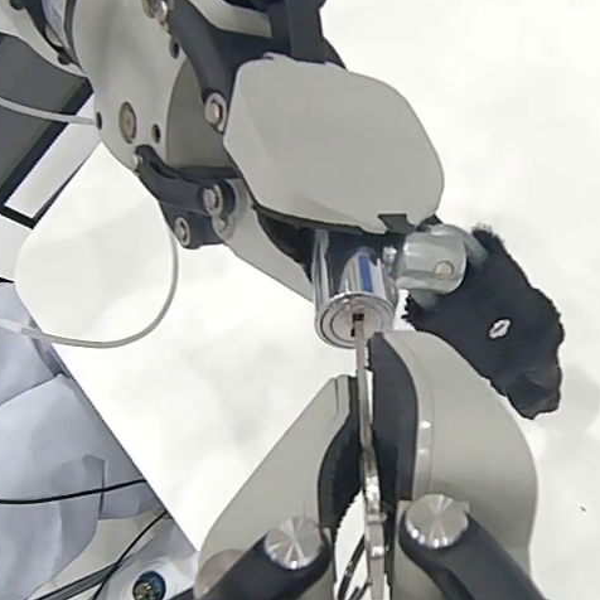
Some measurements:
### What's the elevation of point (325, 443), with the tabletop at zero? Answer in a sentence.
Its height is 0.312 metres.

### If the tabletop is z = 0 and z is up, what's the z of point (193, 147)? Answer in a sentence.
It's 0.278 metres up.

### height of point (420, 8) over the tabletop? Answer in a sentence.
It's 0.000 metres up.

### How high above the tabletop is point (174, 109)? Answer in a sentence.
Its height is 0.287 metres.

